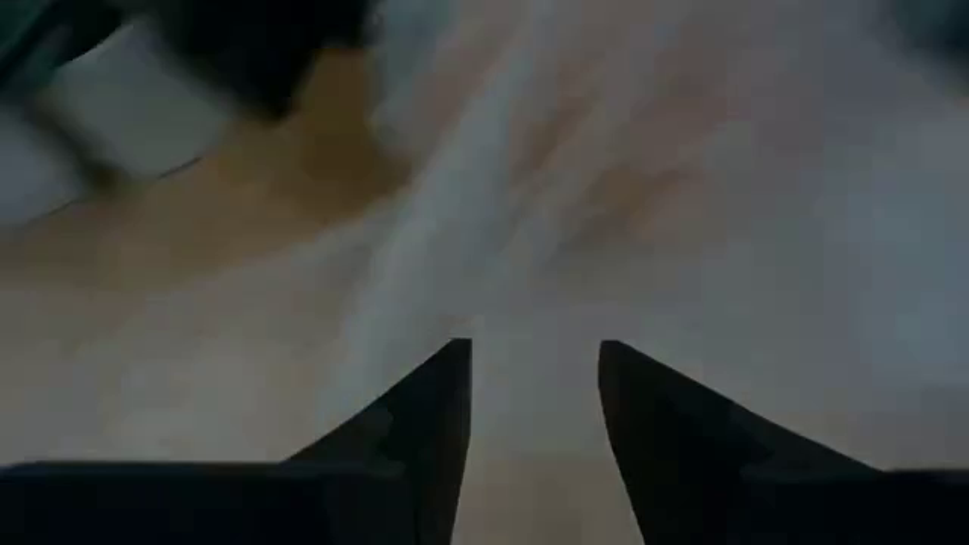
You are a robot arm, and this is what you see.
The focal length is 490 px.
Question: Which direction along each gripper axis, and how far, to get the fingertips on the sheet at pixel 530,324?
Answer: right by 0.2 inches, then down by 1.1 inches, then forward by 3.0 inches

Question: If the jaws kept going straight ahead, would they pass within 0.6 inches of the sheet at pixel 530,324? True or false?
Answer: false

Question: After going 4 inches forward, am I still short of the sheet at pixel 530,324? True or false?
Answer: false

